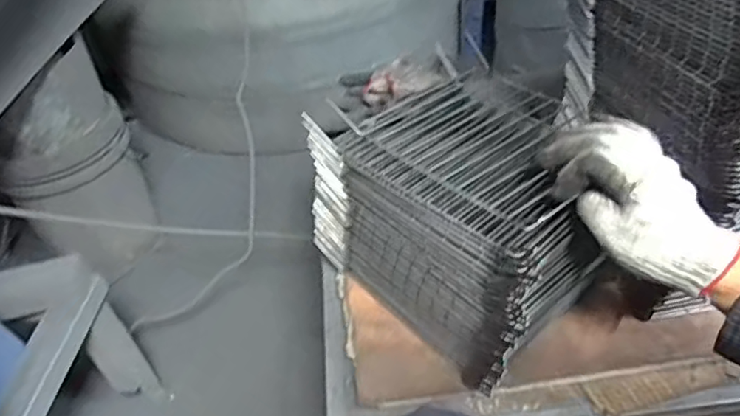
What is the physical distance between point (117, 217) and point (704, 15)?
1.24 metres

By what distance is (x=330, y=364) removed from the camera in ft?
2.13

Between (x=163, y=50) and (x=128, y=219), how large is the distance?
0.45 m

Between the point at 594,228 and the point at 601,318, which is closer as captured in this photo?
the point at 594,228

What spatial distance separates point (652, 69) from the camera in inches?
22.43

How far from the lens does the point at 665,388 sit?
0.60 metres

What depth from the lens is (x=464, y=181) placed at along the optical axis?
53.4cm

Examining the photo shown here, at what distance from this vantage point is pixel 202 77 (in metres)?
1.51

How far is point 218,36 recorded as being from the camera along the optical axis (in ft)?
4.76

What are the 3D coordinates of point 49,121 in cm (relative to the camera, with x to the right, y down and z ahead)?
(-65.3, -17.7, 117.3)

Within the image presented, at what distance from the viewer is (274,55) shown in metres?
1.51

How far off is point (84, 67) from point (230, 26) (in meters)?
0.36

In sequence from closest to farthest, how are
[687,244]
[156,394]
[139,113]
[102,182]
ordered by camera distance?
[687,244], [156,394], [102,182], [139,113]

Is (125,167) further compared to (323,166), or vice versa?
(125,167)

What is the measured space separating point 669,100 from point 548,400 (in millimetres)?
326

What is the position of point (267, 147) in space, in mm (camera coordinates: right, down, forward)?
(-298, -178, 1678)

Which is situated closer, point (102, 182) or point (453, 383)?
point (453, 383)

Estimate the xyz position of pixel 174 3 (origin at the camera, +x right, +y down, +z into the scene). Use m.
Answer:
(-0.481, -0.505, 1.412)

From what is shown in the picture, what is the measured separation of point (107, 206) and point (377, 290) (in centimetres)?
89.6

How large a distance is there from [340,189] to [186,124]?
1225 millimetres

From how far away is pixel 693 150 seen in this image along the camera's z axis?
0.55 metres

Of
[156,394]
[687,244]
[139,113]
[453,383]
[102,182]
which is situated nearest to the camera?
[687,244]

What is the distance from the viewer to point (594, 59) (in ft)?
2.17
